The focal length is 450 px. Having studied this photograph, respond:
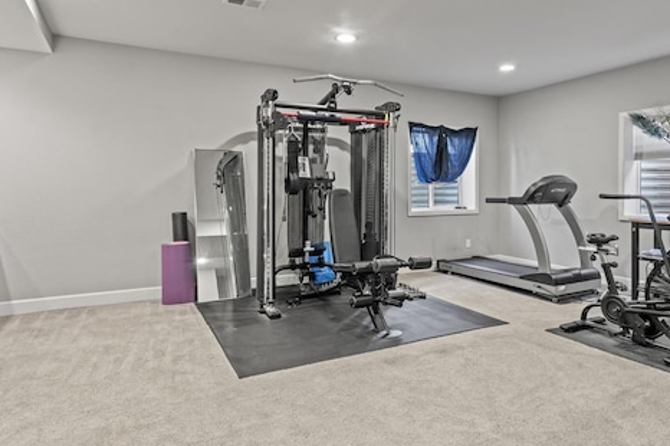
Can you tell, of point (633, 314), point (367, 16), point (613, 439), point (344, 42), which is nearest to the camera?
point (613, 439)

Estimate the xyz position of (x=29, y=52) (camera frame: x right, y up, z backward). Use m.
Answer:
(-2.79, 1.57, -4.27)

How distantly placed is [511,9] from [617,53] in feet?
6.07

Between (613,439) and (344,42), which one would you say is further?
(344,42)

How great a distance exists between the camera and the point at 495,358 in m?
3.01

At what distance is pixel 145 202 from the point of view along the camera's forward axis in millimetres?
4743

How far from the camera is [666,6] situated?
3.23m

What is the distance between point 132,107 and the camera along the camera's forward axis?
4.64 m

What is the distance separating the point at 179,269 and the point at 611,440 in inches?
149

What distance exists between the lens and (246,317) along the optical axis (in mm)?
4099

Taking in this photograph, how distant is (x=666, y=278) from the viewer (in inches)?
116

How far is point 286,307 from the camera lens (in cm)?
444

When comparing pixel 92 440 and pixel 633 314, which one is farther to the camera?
pixel 633 314

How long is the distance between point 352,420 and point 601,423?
1199mm

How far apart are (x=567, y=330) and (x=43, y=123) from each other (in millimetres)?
4949

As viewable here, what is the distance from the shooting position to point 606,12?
339 centimetres

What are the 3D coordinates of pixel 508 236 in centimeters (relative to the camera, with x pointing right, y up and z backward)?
(263, -20, -670)

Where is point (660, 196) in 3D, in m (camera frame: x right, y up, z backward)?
(3.65, 0.30, -4.82)

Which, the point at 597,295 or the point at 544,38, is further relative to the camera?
the point at 597,295

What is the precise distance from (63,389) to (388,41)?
369 cm

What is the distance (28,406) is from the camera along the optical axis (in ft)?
8.32

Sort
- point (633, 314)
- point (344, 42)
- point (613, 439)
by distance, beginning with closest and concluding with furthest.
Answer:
point (613, 439) < point (633, 314) < point (344, 42)

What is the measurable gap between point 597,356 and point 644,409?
749 millimetres
